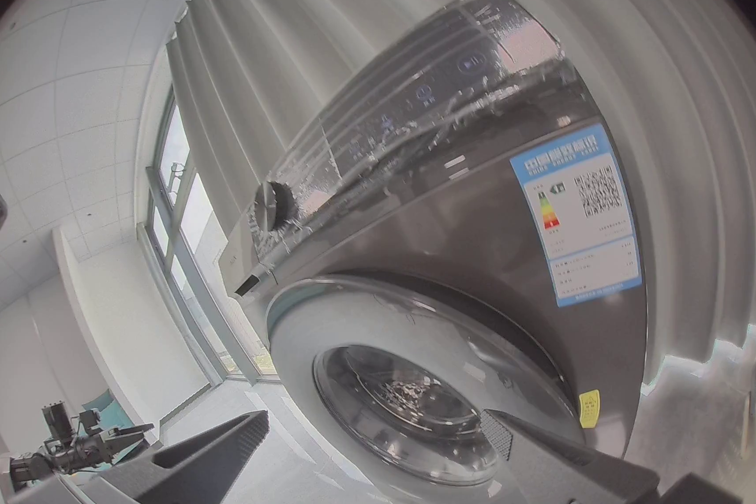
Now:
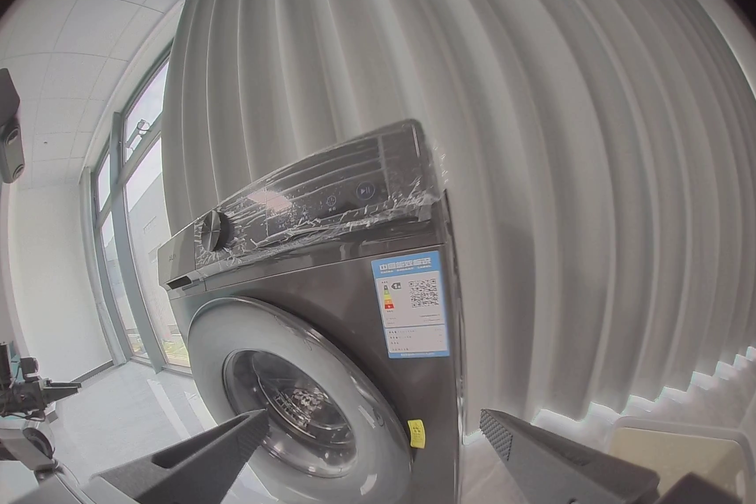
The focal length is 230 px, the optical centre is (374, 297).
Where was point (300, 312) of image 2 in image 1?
[409, 272]
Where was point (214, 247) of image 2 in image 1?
[273, 225]
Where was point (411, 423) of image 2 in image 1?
[584, 397]
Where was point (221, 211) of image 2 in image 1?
[272, 180]
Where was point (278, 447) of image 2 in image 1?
[392, 451]
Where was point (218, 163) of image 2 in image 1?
[259, 168]
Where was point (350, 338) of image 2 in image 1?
[494, 291]
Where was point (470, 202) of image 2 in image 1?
hidden
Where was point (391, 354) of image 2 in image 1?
[562, 301]
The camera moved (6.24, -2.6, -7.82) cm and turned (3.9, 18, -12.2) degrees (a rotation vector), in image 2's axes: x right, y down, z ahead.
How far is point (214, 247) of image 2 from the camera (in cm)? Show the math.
In image 1: (273, 225)
Lens distortion: too large to triangulate
Estimated depth: about 27.5 cm
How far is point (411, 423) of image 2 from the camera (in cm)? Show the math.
In image 1: (584, 397)
Lens distortion: too large to triangulate
Estimated depth: about 27.2 cm
